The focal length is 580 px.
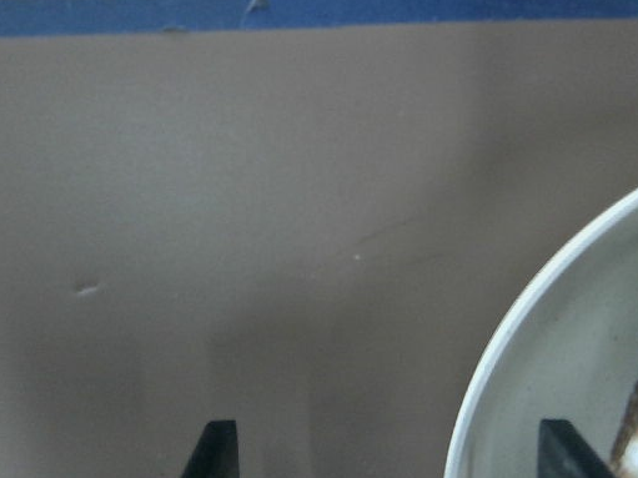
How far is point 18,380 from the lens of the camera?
166 mm

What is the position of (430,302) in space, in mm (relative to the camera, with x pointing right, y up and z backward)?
(31, -18, -161)

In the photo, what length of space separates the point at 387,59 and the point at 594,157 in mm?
61

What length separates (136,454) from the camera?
0.561 feet

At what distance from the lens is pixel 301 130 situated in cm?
15.1

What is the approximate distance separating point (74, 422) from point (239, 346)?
0.05m

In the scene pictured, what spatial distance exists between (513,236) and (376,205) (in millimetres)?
39

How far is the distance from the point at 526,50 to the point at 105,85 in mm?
108

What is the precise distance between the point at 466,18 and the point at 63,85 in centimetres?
10.4

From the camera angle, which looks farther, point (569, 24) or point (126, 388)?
point (126, 388)

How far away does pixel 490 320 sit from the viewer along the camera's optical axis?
161mm

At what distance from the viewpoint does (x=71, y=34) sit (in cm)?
14.6

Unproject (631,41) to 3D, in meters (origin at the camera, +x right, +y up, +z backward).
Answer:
(0.081, 0.051, -0.145)

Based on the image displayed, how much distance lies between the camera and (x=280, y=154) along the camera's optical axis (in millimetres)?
152

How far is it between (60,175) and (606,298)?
0.15 metres

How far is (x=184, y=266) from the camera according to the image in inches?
6.25

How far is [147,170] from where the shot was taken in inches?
6.03

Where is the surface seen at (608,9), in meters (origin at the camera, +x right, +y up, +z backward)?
(0.074, 0.059, -0.144)

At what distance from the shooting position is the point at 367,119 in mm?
150
